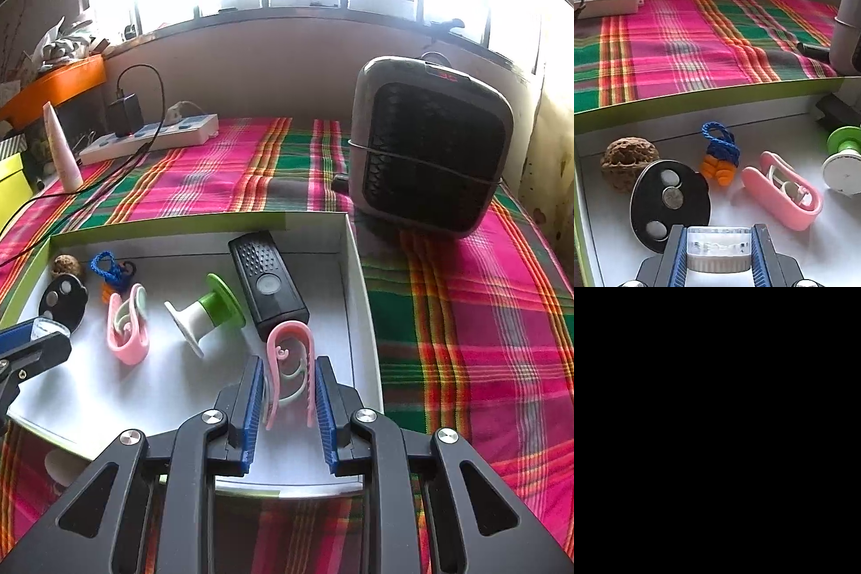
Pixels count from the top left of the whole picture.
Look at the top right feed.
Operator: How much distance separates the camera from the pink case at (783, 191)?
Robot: 15.1 centimeters.
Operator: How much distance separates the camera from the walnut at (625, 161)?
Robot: 13.8 centimeters.
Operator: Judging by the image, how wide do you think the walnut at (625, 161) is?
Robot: 2.9 centimeters.
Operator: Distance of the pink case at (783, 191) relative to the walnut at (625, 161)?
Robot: 8.4 centimeters.
